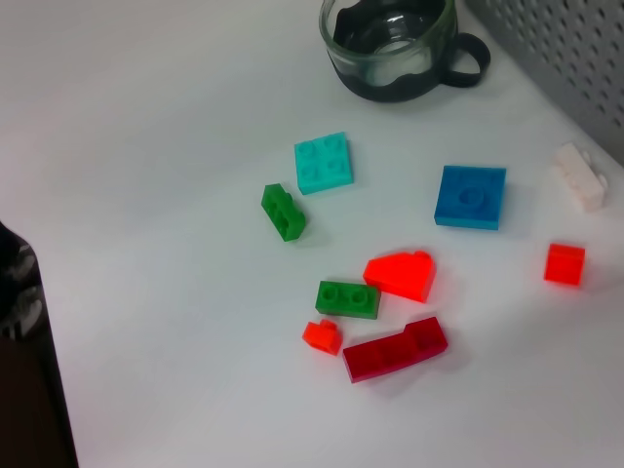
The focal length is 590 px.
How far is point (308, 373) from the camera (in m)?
0.30
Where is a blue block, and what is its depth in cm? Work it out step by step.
Pixel: (471, 190)
Endpoints: (438, 194), (502, 199)
Apparent size = sqrt((502 - 438)^2 + (199 - 194)^2) = 64 px
Physical size: about 3.2 cm
Depth = focal length * physical size / apparent size = 590 * 3.2 / 64 = 29.5 cm
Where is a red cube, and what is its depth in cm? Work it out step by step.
Pixel: (566, 258)
Endpoints: (561, 282), (568, 246)
Apparent size = sqrt((568 - 561)^2 + (282 - 246)^2) = 37 px
Physical size: about 1.7 cm
Depth = focal length * physical size / apparent size = 590 * 1.7 / 37 = 27.1 cm
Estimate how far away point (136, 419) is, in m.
0.32
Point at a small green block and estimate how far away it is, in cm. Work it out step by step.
Pixel: (345, 299)
Endpoints: (317, 297), (378, 303)
Apparent size = sqrt((378 - 317)^2 + (303 - 297)^2) = 61 px
Physical size: about 3.2 cm
Depth = focal length * physical size / apparent size = 590 * 3.2 / 61 = 31.0 cm
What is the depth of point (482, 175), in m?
0.31
